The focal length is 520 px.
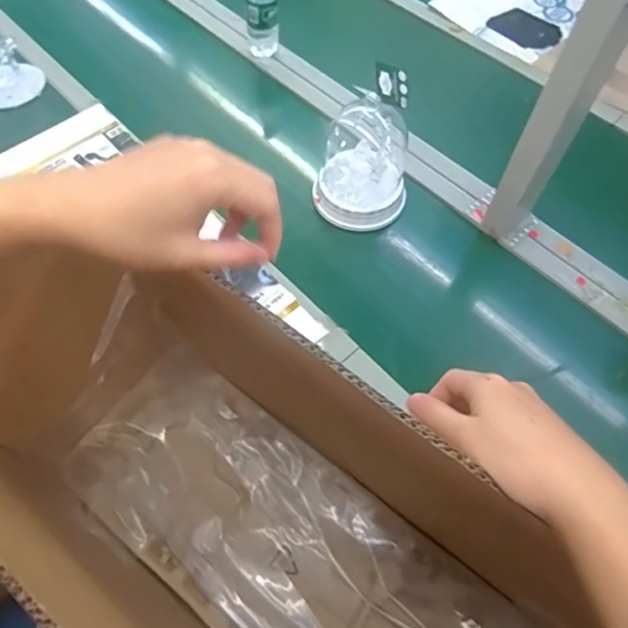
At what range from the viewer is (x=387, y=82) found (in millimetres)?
748

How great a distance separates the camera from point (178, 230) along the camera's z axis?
0.284 meters

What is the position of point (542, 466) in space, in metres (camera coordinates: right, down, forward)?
(0.121, 0.080, 0.289)

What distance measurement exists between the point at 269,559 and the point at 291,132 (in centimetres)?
100.2

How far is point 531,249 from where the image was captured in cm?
84.4

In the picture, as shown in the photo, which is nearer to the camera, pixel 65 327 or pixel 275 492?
pixel 65 327

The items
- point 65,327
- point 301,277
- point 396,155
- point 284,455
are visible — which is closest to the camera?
point 65,327

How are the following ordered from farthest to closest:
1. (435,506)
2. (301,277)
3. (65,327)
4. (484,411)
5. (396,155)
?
(301,277)
(396,155)
(435,506)
(65,327)
(484,411)

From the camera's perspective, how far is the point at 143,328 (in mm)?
537

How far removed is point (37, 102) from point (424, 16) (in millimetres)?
854

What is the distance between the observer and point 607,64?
23.79 inches

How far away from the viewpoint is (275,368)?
62.3cm

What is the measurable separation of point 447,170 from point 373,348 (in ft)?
1.051

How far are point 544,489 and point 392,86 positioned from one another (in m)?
0.636

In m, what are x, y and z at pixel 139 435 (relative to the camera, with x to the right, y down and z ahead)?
(-0.214, 0.147, 0.647)

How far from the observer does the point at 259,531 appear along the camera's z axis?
58.8 centimetres

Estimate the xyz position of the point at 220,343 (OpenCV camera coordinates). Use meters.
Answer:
(-0.112, 0.034, 0.619)

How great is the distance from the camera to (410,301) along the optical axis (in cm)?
83.4

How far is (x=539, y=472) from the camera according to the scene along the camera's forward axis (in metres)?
0.289

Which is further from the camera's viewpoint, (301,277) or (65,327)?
(301,277)

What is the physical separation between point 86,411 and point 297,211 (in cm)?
49.5

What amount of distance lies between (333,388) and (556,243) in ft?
1.575

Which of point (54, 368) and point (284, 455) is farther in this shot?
point (284, 455)
